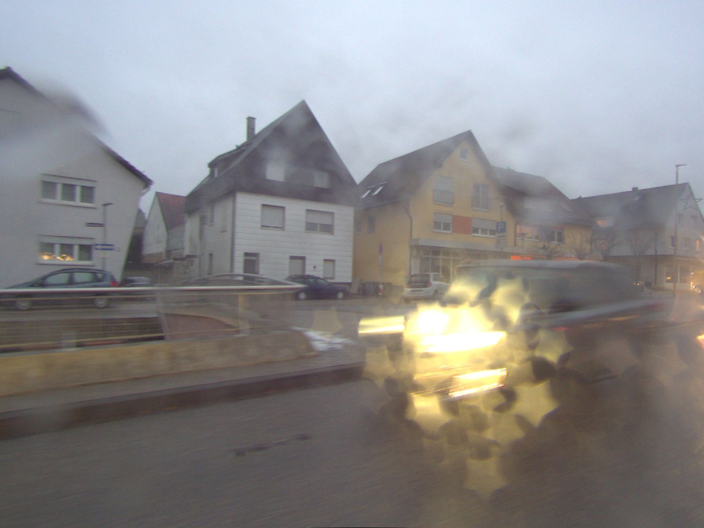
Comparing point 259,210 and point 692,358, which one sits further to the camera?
point 259,210

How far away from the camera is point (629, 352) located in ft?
17.4

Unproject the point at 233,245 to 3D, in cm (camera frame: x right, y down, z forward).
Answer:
(-728, -107, 2687)

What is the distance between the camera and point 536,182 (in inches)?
1823

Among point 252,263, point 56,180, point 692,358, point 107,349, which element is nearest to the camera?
point 692,358

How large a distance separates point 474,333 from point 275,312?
3.30 meters

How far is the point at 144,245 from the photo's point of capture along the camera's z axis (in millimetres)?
49601

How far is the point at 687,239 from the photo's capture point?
52437 mm

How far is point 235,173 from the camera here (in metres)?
26.8

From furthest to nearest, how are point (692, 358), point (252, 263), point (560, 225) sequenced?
point (560, 225) → point (252, 263) → point (692, 358)

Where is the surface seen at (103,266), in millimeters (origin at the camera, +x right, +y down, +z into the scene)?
(-12601, 122, 22294)

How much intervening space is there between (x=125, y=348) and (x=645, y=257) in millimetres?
56620

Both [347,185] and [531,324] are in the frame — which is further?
[347,185]

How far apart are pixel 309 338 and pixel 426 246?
88.4 feet

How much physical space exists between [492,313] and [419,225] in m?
28.8

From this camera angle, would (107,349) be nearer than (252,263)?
Yes

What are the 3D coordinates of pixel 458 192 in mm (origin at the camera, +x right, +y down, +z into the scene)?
(8636, -5515, 34917)

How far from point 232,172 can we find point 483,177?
2089 cm

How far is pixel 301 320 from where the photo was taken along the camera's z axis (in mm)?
9701

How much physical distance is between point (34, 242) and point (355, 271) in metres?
23.6

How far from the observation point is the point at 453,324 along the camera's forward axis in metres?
4.71

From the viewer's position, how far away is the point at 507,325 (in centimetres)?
442

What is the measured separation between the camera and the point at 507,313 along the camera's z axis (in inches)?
172
